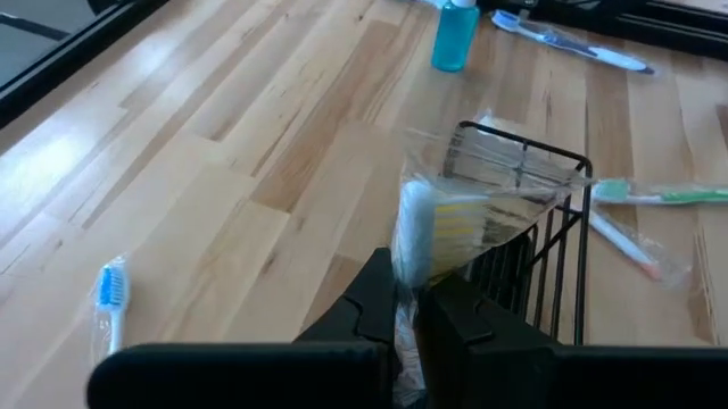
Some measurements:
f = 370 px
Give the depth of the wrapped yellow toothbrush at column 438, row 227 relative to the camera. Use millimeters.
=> 81
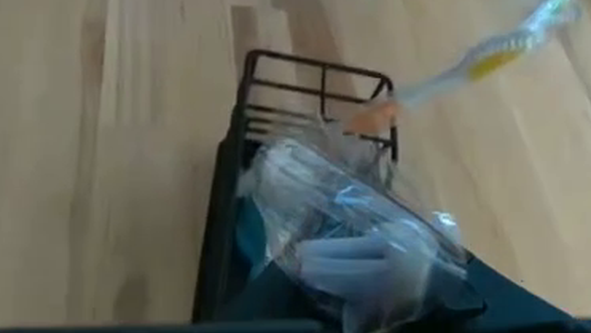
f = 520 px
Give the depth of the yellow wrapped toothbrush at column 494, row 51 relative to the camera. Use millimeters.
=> 197
